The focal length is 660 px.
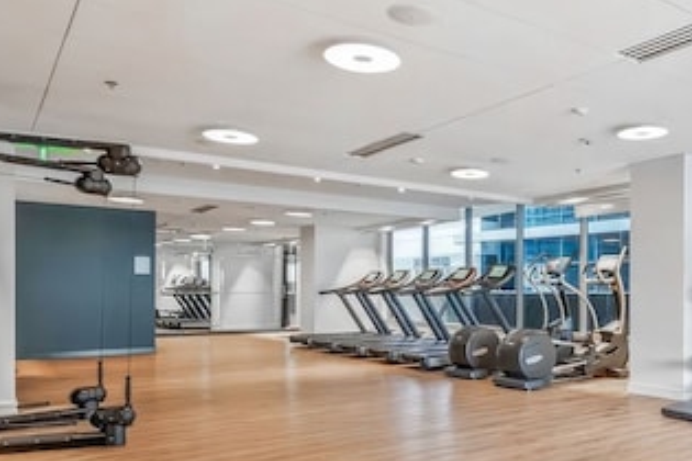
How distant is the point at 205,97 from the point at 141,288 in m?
7.74

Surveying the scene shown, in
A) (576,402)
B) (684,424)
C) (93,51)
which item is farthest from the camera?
(576,402)

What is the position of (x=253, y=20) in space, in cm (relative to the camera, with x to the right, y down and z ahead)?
(-48, -114, 372)

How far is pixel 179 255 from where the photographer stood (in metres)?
21.0

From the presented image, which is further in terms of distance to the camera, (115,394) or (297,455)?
(115,394)

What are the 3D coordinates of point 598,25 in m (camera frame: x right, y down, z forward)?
(1.37, -1.12, 3.39)

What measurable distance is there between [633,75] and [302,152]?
161 inches

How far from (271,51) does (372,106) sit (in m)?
1.36

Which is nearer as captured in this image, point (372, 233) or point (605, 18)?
point (605, 18)

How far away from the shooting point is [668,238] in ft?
21.8

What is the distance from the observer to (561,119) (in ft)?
17.7

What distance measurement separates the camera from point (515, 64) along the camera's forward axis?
4.12 m

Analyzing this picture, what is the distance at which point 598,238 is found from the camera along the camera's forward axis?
1002 centimetres

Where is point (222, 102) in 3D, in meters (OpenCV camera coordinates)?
(-0.93, -1.03, 5.49)

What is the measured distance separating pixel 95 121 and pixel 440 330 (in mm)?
6422

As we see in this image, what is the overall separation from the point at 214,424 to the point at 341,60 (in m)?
3.45

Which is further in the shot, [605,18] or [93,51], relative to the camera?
[93,51]

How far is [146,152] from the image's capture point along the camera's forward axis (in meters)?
7.51

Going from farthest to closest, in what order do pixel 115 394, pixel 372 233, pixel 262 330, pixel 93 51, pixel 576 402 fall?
pixel 262 330 > pixel 372 233 > pixel 115 394 > pixel 576 402 > pixel 93 51

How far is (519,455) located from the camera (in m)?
4.46

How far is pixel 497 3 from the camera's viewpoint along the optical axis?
3.22 m

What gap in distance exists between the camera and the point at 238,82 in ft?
16.2

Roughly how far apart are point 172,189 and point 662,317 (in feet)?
22.1
